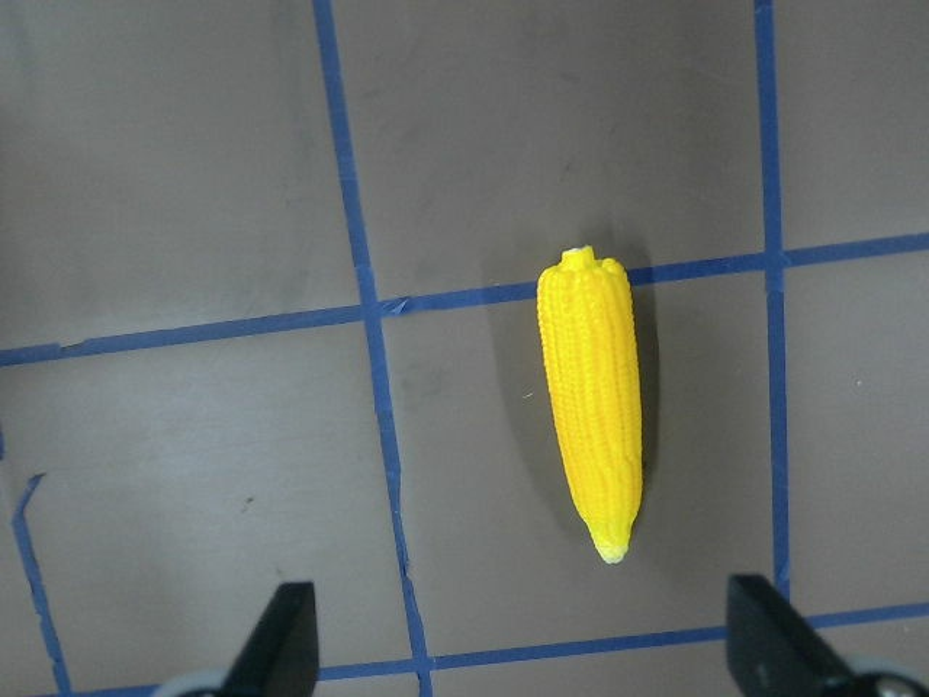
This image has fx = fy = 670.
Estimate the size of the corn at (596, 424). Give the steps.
Physical span ≈ 18.6 cm
Endpoints: (578, 248), (610, 562)
Apparent span = √((610 - 578)² + (562 - 248)²) = 316 px
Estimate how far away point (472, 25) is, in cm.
36.4
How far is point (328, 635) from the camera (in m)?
0.446
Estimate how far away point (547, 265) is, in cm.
39.1
